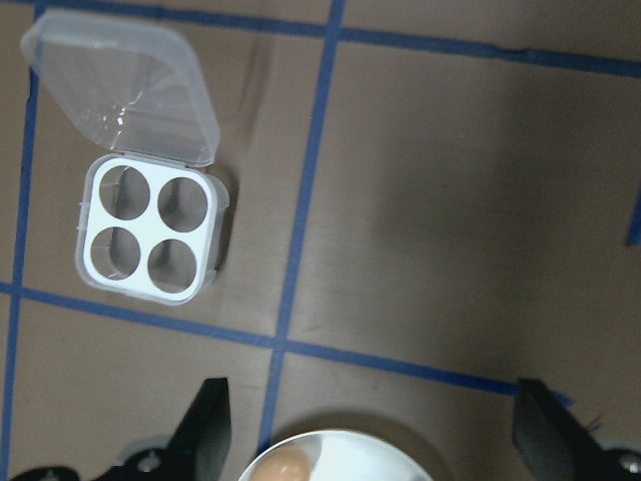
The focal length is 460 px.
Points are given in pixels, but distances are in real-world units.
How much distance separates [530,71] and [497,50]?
0.03m

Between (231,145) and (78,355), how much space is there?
225mm

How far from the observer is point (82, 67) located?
0.36 m

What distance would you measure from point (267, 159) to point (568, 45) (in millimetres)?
224

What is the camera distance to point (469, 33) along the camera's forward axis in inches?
12.72

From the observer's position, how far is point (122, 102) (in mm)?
364

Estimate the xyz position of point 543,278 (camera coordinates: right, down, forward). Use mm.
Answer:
(158, 27, 335)

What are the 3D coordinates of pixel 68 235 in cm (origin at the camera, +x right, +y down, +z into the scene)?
(-21.3, -0.4, 38.5)

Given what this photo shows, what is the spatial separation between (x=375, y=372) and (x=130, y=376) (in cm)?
20.6

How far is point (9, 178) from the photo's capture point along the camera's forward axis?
387mm

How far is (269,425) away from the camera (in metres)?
0.38

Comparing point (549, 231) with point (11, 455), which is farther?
point (11, 455)

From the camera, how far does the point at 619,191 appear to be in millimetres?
321

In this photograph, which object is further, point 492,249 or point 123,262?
point 123,262

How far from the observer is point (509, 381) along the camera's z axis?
347mm

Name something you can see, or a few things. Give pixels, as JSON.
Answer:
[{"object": "clear plastic four-cup egg tray", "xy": [151, 225]}]

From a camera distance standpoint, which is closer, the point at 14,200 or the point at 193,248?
the point at 193,248

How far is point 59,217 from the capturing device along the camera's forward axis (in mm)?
385
